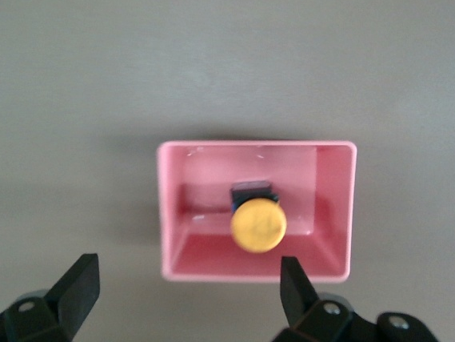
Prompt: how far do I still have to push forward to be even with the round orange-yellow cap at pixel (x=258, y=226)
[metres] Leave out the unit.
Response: 0.060

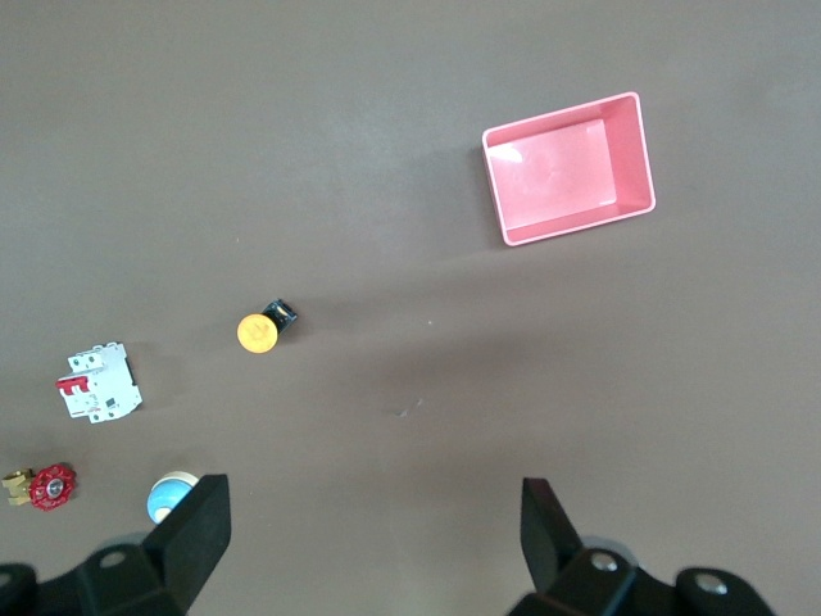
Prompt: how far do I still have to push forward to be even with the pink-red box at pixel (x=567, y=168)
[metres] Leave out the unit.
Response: 0.376

